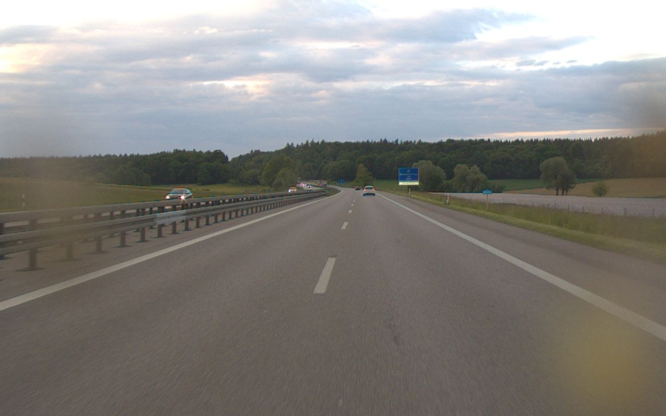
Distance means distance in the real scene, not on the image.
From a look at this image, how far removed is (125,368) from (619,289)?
329 inches

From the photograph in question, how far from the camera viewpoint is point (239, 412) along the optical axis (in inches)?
233

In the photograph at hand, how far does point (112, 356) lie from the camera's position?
7.91 meters

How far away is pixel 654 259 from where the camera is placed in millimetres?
17799

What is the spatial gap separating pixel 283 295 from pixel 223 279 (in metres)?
2.37

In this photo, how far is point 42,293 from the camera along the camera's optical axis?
1244cm

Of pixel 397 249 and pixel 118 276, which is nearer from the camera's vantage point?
pixel 118 276

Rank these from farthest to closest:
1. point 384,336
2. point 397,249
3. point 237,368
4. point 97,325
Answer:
point 397,249
point 97,325
point 384,336
point 237,368

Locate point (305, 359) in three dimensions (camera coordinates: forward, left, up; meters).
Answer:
(7.62, 0.24, -1.30)

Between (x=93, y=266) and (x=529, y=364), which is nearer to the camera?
(x=529, y=364)

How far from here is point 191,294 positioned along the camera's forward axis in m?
12.3

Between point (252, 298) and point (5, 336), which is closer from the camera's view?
point (5, 336)

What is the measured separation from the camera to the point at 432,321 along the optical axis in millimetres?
9839

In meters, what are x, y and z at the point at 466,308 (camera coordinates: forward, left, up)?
(10.88, -1.76, -1.25)

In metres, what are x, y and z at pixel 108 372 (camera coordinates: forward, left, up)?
(7.25, 1.90, -1.33)

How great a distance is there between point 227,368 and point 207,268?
903cm

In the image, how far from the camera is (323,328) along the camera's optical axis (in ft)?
30.5

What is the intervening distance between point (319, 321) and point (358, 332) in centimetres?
91

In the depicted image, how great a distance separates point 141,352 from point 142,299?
12.1ft

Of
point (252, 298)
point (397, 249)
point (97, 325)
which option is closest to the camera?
point (97, 325)

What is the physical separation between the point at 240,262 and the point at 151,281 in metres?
3.83

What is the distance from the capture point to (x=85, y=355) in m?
7.90

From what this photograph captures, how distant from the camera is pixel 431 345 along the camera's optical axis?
8.35 meters
